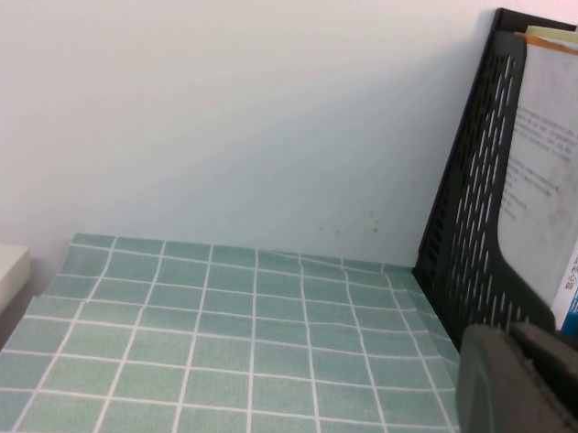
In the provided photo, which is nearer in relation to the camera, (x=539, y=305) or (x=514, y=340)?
(x=514, y=340)

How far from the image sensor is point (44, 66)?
1.709 ft

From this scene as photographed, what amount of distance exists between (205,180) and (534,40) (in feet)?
1.087

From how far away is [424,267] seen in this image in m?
0.620

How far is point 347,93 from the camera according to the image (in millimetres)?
560

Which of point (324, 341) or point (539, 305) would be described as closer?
point (539, 305)

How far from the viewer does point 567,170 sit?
392 millimetres

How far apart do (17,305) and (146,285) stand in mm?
139

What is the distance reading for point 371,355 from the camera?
483 mm

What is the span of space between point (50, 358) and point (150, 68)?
0.276 m

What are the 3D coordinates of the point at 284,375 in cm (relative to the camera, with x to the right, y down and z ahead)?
(-0.4, 12.6, 43.8)

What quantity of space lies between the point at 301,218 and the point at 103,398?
29.8 cm

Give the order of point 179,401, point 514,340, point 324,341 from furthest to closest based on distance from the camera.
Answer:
point 324,341 > point 179,401 > point 514,340

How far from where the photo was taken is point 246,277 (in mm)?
571

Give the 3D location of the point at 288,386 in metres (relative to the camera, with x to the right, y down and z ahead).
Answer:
(-0.001, 0.131, 0.427)

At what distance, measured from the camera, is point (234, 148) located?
0.574 m

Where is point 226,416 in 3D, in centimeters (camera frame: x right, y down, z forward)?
(-4.3, 13.9, 38.7)

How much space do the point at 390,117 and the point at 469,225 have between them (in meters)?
0.137

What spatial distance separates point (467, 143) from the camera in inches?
21.93

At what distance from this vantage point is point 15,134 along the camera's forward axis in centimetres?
54.4

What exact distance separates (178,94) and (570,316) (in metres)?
0.390

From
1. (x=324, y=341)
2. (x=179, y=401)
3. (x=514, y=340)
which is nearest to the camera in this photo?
(x=514, y=340)

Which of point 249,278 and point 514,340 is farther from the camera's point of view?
point 249,278
